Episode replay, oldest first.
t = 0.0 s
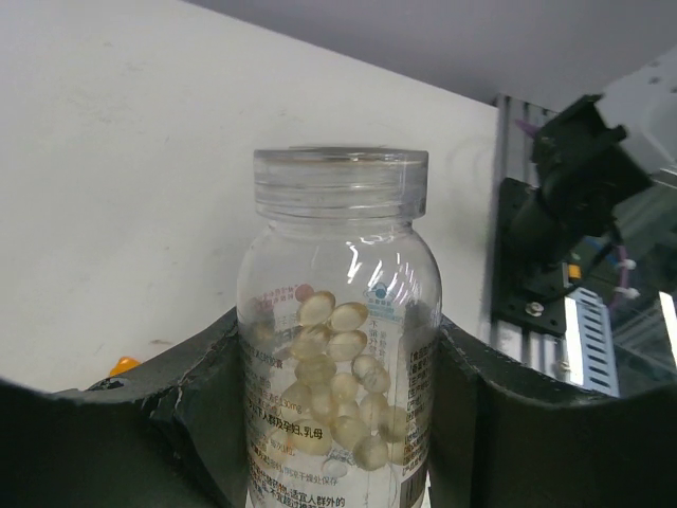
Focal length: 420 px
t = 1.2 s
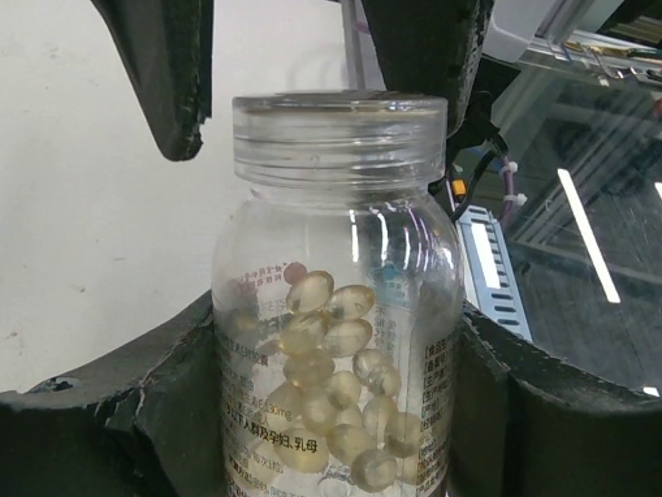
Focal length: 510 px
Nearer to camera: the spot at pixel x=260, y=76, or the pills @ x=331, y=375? The pills @ x=331, y=375 is nearer the lens.
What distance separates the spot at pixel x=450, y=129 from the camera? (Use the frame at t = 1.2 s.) About 0.109 m.
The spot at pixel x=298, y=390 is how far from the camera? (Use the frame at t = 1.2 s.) 0.088 m or so.
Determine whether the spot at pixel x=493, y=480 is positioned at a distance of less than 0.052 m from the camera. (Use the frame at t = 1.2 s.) no
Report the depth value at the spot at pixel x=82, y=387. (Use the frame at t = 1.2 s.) The depth is 0.072 m.
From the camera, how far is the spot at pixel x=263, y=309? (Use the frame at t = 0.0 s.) Estimated at 0.090 m.
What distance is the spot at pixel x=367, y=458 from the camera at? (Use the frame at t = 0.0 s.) Maybe 0.091 m.
